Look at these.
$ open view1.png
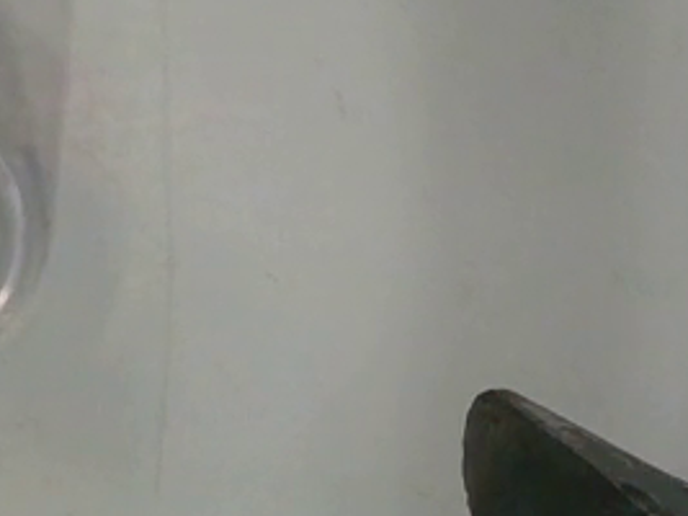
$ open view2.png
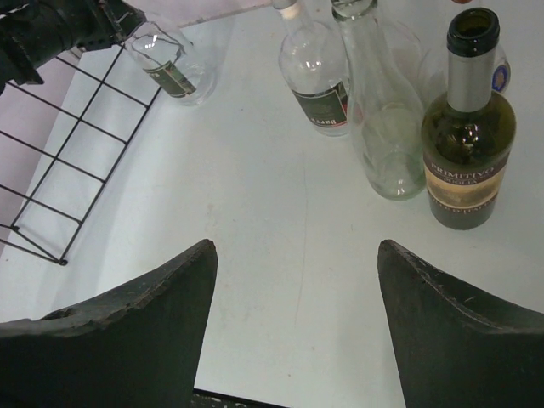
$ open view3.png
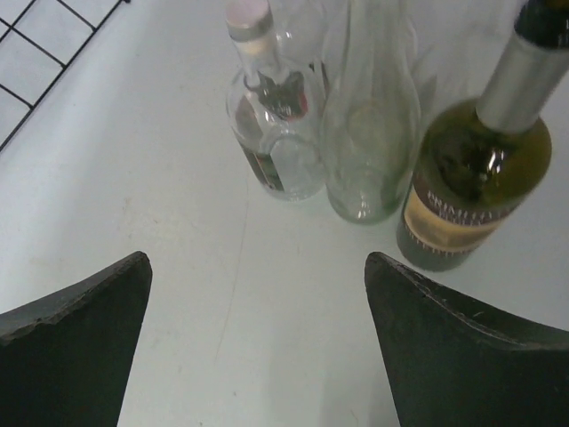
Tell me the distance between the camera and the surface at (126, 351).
roughly 12.1 cm
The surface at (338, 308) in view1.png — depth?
roughly 37.9 cm
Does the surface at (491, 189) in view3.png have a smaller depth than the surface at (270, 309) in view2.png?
yes
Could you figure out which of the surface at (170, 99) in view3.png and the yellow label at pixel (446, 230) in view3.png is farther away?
the surface at (170, 99) in view3.png
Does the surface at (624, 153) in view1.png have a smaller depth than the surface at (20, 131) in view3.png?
yes
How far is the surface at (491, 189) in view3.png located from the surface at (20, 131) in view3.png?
roughly 65.7 cm
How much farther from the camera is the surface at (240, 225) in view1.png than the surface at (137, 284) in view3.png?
26.0 cm
